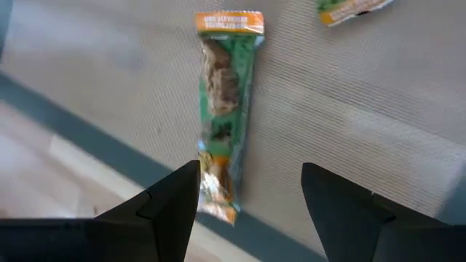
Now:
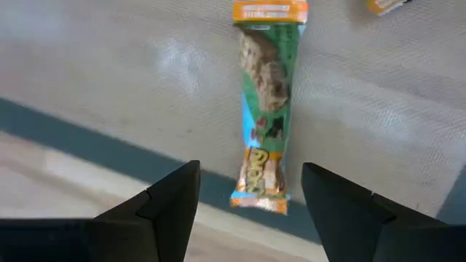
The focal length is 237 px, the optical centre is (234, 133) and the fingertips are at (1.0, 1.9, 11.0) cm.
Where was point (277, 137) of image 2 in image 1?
[223, 141]
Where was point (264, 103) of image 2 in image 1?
[212, 107]
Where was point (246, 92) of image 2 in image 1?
[200, 96]
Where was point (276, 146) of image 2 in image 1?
[221, 150]
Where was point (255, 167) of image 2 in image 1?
[202, 171]
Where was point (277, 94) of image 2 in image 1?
[225, 99]
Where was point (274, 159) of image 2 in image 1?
[218, 163]
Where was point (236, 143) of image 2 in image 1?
[195, 145]
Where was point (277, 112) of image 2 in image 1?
[224, 116]
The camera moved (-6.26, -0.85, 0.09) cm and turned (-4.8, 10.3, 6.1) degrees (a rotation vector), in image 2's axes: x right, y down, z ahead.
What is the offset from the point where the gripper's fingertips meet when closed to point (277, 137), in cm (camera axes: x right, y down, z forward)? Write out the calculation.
In image 1: (223, 141)
Lens distortion: small
Without the rotation = (223, 141) rotated by (4.8, -10.3, -6.1) degrees = (179, 125)
Disparity in x = 179 - 277 = -98 px
Pixels from centre = 179 - 234 = -55 px
Depth = (focal length * move right - pixels from centre * move ahead) / disparity = (237 * (-6.26) - (-55) * 0.09) / (-98) = (-1483.62 - (-4.95)) / (-98) = -1478.67 / (-98) = 15.1 cm
Right of the camera = (x - centre x) * depth / focal length = (277 - 234) * 15.1 / 237 = 2.7 cm
Down from the camera = (y - centre y) * depth / focal length = (137 - 133) * 15.1 / 237 = 0.3 cm
Offset = (right, down, depth) - fingertips = (2.7, 0.3, 15.1) - (1.0, 1.9, 11.0) = (1.7, -1.6, 4.1) cm
If I closed now, would that point be between the fingertips? no
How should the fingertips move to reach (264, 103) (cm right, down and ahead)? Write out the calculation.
In image 1: (212, 107)
Lens distortion: small
Without the rotation = (212, 107) rotated by (4.8, -10.3, -6.1) degrees = (163, 90)
Disparity in x = 163 - 264 = -101 px
Pixels from centre = 163 - 234 = -71 px
Depth = (focal length * move right - pixels from centre * move ahead) / disparity = (237 * (-6.26) - (-71) * 0.09) / (-101) = (-1483.62 - (-6.39)) / (-101) = -1477.23 / (-101) = 14.6 cm
Right of the camera = (x - centre x) * depth / focal length = (264 - 234) * 14.6 / 237 = 1.8 cm
Down from the camera = (y - centre y) * depth / focal length = (103 - 133) * 14.6 / 237 = -1.8 cm
Offset = (right, down, depth) - fingertips = (1.8, -1.8, 14.6) - (1.0, 1.9, 11.0) = (0.8, -3.7, 3.6) cm
If I closed now, would that point be between the fingertips? no
